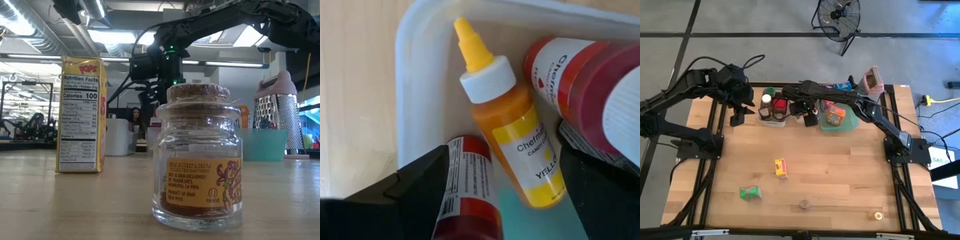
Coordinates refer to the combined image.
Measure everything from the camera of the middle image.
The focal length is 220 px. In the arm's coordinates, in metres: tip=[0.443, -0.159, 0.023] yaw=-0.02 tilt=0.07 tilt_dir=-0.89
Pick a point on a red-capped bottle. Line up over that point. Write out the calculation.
Red-capped bottle: at (467, 180)
Where the gripper would land: (507, 155)
Offset right in the image ≈ -0.020 m
Offset up in the image ≈ -0.009 m
Image right, in the arm's axes = (cos(yaw), sin(yaw)) = (cos(-0.02), sin(-0.02)) = (1.000, -0.020)
Image up, in the arm's axes = (-sin(yaw), cos(yaw)) = (0.020, 1.000)
Move = offset right * image right + offset up * image up = -0.020 * (1.000, -0.020) + (-0.009) * (0.020, 1.000) = (-0.020, -0.009) m
Target = tip + move = (0.443, -0.159) + (-0.020, -0.009) = (0.423, -0.168) m
Length of the move = sqrt((-0.020)^2 + (-0.009)^2) = 0.022 m
Lined up before moving (within 0.02 m)? 0.022 >= 0.02, so no
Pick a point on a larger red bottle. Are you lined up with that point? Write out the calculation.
Larger red bottle: at (594, 66)
Where the gripper would land: (507, 155)
Offset right in the image ≈ 0.021 m
Offset up in the image ≈ 0.048 m
Image right, in the arm's axes = (cos(yaw), sin(yaw)) = (cos(-0.02), sin(-0.02)) = (1.000, -0.020)
Image up, in the arm's axes = (-sin(yaw), cos(yaw)) = (0.020, 1.000)
Move = offset right * image right + offset up * image up = 0.021 * (1.000, -0.020) + 0.048 * (0.020, 1.000) = (0.022, 0.048) m
Target = tip + move = (0.443, -0.159) + (0.022, 0.048) = (0.465, -0.111) m
Length of the move = sqrt(0.022^2 + 0.048^2) = 0.053 m
Lined up (within 0.02 m)? 0.053 >= 0.02, so no
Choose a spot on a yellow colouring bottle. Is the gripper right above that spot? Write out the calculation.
Yellow colouring bottle: at (517, 136)
Where the gripper would land: (507, 155)
Offset right in the image ≈ 0.004 m
Offset up in the image ≈ 0.011 m
Image right, in the arm's axes = (cos(yaw), sin(yaw)) = (cos(-0.02), sin(-0.02)) = (1.000, -0.020)
Image up, in the arm's axes = (-sin(yaw), cos(yaw)) = (0.020, 1.000)
Move = offset right * image right + offset up * image up = 0.004 * (1.000, -0.020) + 0.011 * (0.020, 1.000) = (0.004, 0.011) m
Target = tip + move = (0.443, -0.159) + (0.004, 0.011) = (0.447, -0.148) m
Length of the move = sqrt(0.004^2 + 0.011^2) = 0.012 m
Lined up (within 0.02 m)? 0.012 < 0.02, so yes
